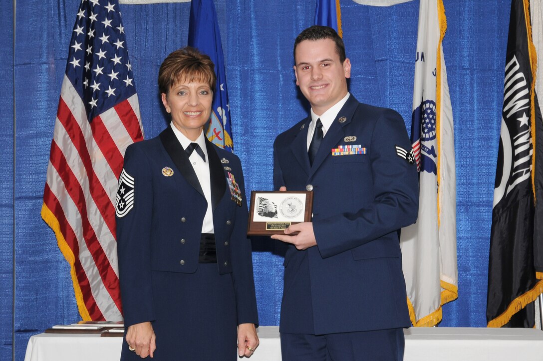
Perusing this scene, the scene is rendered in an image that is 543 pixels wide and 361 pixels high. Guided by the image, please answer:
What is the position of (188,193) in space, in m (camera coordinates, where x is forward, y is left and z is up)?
(2.11, 0.33, -0.05)

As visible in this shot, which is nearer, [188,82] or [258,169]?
[188,82]

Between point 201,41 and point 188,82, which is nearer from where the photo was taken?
point 188,82

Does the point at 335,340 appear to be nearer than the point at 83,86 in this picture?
Yes

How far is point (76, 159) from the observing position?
385 cm

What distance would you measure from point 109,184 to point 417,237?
2292mm

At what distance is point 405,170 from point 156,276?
105cm

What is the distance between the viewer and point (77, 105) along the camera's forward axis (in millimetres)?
3889

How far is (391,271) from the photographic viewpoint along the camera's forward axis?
80.5 inches

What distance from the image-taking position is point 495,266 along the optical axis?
369 centimetres

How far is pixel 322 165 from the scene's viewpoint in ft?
6.98

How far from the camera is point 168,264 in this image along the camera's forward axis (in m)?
2.02

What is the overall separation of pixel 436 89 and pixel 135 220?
104 inches

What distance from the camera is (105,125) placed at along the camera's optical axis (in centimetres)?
387

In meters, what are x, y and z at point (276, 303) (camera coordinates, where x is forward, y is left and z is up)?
(4.09, -0.04, -0.97)

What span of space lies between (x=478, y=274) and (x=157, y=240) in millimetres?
2921

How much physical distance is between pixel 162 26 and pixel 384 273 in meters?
3.00

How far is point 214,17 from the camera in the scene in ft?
12.9

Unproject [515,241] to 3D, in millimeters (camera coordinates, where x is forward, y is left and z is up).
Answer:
(3635, -1702, -427)

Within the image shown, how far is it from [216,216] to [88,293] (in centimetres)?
209

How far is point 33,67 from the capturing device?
13.8 feet
